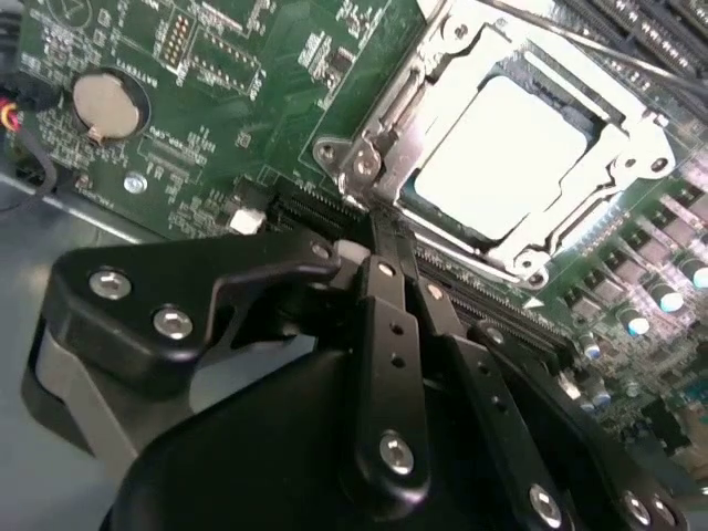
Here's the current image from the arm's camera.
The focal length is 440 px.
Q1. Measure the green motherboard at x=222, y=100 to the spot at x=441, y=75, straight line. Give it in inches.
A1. Roughly 2.7 in.

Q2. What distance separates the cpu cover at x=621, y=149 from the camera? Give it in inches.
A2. Roughly 5.3 in.

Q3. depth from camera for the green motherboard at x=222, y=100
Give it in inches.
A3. Roughly 5.4 in.

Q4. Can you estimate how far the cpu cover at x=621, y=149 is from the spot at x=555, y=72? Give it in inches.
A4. Roughly 1.3 in.

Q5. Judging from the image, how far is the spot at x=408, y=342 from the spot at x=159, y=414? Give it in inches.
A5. Roughly 1.9 in.

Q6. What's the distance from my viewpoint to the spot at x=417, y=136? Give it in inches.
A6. Roughly 5.3 in.

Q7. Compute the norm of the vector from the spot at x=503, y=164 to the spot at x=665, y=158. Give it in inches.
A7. Roughly 2.2 in.

